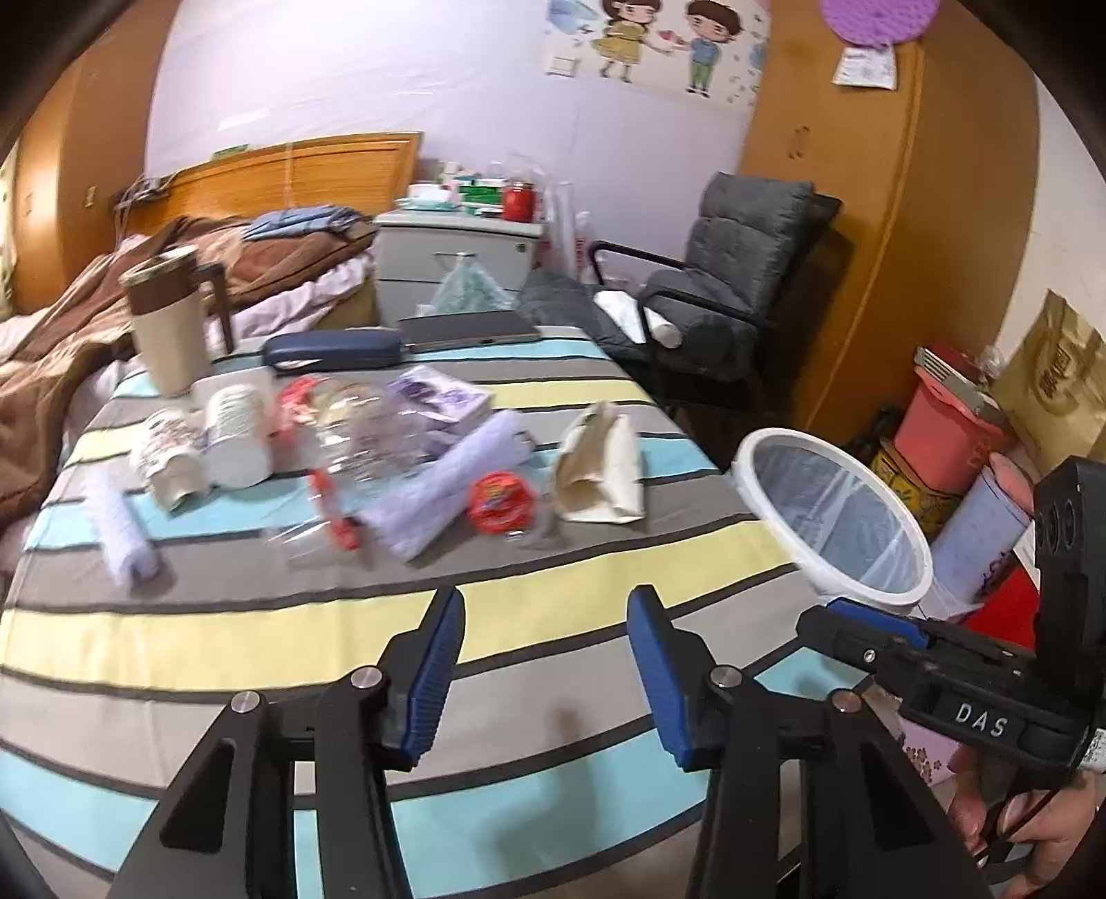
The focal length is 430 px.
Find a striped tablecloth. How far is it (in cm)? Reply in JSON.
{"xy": [276, 622], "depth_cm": 17.0}
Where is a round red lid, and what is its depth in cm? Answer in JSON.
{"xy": [501, 503], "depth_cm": 23.4}
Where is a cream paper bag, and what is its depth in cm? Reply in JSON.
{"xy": [598, 463], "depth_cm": 27.1}
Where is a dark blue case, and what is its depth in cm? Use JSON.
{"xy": [332, 349], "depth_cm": 34.5}
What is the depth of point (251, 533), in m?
0.204
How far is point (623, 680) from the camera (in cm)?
18.6
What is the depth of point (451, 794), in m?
0.132
